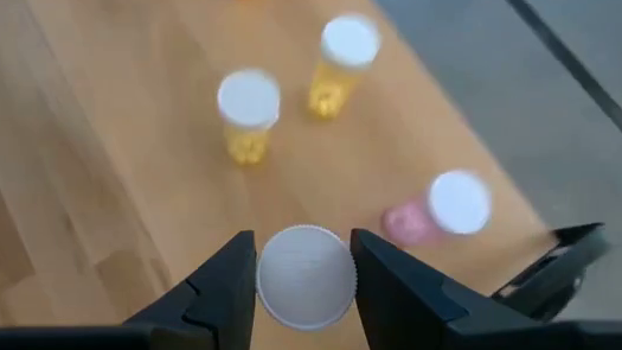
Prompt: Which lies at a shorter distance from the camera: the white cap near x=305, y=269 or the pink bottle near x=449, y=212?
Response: The white cap, I think.

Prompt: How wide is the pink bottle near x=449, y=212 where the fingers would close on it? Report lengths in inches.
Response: Probably around 1 in.

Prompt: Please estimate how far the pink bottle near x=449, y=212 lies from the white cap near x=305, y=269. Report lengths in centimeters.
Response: I get 8 cm.

